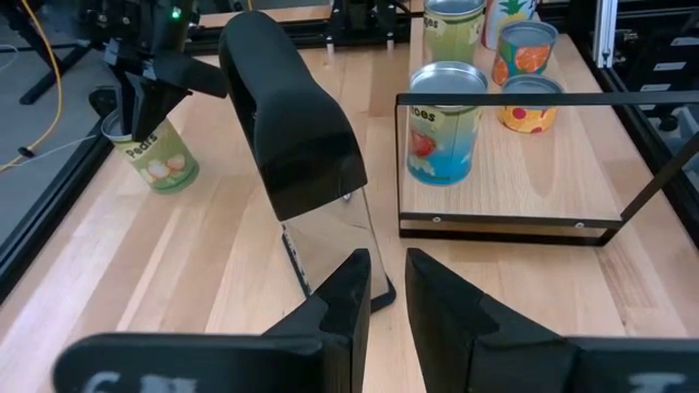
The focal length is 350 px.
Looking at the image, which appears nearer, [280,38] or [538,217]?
[280,38]

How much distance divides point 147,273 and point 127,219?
0.307 ft

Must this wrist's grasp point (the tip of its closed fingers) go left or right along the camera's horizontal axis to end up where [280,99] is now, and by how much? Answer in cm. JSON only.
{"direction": "left", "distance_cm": 4.1}

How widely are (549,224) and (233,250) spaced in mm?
323

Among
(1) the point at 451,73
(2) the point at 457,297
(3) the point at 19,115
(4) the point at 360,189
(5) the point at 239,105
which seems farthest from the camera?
(3) the point at 19,115

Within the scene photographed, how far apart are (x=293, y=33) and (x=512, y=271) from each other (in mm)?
562

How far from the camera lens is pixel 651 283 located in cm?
32.1

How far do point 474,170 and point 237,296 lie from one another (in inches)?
10.79

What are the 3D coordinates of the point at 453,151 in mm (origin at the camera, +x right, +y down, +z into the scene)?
(91, -44, 317)

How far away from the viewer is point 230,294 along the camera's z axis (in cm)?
35.6

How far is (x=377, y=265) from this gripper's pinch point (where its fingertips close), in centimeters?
17.6

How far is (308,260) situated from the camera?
233mm

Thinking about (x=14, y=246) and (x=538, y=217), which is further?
(x=14, y=246)

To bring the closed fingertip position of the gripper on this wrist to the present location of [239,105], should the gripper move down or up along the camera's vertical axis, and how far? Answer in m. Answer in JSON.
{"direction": "up", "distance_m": 0.083}

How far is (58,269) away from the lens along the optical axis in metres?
0.393

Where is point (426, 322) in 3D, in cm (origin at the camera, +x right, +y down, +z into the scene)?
(1.7, 2.8, 8.2)

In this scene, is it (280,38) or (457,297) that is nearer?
(457,297)

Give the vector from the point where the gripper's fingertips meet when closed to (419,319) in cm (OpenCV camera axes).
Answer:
(0.6, 1.0, -2.3)

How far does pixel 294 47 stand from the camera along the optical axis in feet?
0.585

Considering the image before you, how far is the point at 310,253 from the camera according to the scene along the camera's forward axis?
0.228 m

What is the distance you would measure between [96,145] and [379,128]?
40.5cm

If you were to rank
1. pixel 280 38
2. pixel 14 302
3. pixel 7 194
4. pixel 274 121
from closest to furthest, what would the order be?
pixel 274 121 < pixel 280 38 < pixel 14 302 < pixel 7 194

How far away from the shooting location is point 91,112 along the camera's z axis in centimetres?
205.5

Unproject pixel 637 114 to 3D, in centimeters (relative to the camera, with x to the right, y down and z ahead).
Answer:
(37.1, -11.2, 45.5)

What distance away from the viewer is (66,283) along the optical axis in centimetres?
38.1

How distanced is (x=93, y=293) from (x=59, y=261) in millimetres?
73

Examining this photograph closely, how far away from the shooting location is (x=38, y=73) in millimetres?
2408
